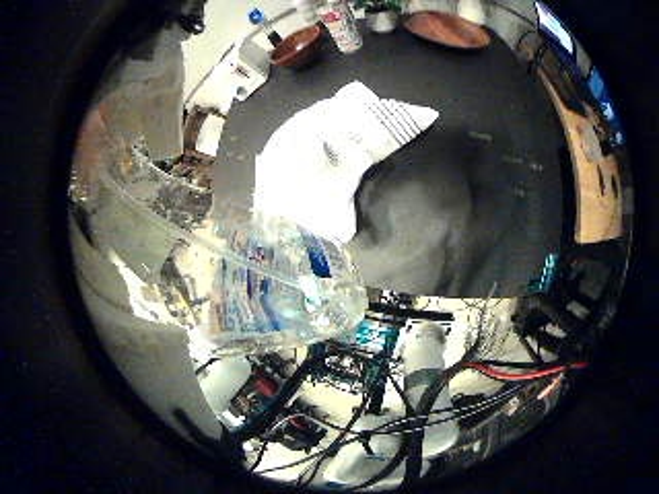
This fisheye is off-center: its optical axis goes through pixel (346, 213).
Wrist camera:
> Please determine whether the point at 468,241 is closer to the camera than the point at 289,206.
Yes.
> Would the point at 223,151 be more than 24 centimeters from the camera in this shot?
Yes.
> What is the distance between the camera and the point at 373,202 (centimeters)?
Roughly 29.6 centimeters.
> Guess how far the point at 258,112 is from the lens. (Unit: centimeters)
Roughly 43.2 centimeters.
